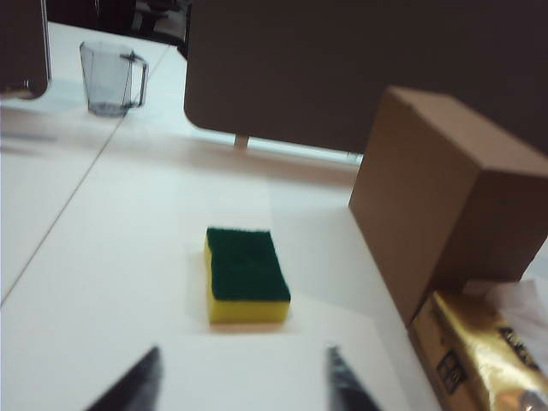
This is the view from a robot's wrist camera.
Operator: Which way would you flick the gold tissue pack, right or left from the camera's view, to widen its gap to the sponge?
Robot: right
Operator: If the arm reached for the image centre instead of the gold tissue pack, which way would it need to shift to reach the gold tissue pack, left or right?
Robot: right
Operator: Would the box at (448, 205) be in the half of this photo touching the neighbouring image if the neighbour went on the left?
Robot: no
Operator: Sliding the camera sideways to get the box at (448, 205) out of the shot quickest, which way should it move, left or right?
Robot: left
